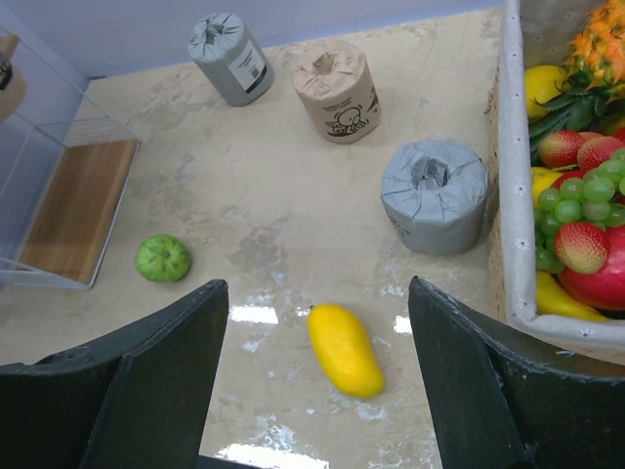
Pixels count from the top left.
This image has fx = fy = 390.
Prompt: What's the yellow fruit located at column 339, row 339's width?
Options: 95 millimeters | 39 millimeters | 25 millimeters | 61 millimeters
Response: 61 millimeters

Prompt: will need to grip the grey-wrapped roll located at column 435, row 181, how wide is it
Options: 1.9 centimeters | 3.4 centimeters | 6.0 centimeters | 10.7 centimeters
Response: 10.7 centimeters

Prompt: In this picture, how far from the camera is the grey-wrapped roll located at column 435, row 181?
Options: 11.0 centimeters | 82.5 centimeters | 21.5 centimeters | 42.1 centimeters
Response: 42.1 centimeters

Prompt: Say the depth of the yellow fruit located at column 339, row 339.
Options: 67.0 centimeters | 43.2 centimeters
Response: 43.2 centimeters

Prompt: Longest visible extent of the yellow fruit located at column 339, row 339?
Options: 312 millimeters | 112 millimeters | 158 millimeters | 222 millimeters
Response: 112 millimeters

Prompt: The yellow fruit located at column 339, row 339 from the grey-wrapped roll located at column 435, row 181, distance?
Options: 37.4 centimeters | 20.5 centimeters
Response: 20.5 centimeters

